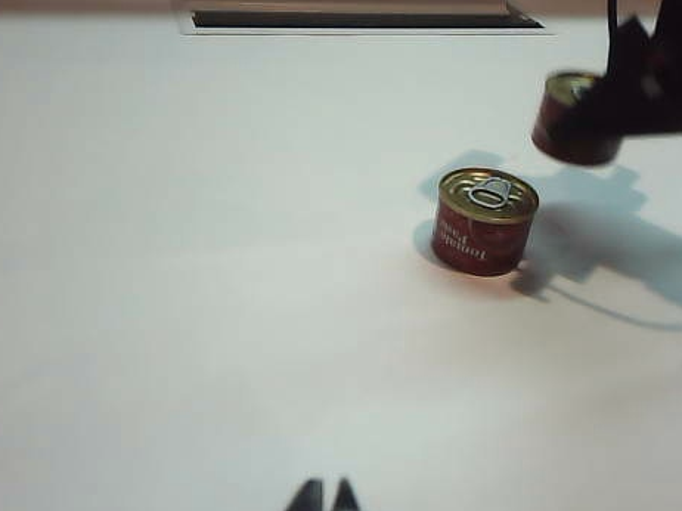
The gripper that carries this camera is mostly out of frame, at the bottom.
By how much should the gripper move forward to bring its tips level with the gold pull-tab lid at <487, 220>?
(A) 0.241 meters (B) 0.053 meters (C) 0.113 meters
(A)
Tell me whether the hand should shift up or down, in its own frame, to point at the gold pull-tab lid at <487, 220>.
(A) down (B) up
(A)
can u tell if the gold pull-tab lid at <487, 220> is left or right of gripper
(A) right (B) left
(A)
